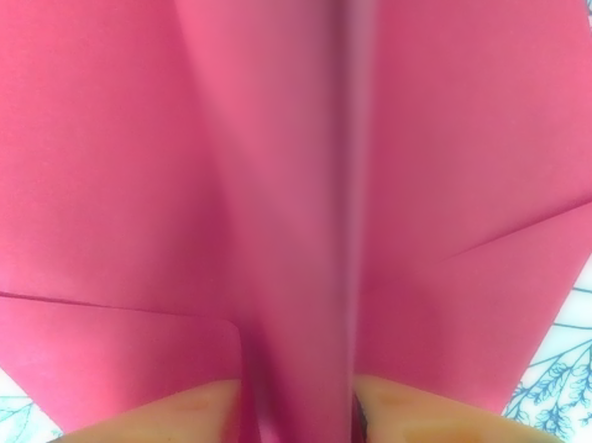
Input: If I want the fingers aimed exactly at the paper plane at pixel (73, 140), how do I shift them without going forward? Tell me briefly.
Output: Shift it 3.5cm to the left and 5.0cm up.
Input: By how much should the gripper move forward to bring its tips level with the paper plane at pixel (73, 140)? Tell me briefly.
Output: Something like 0.5cm.
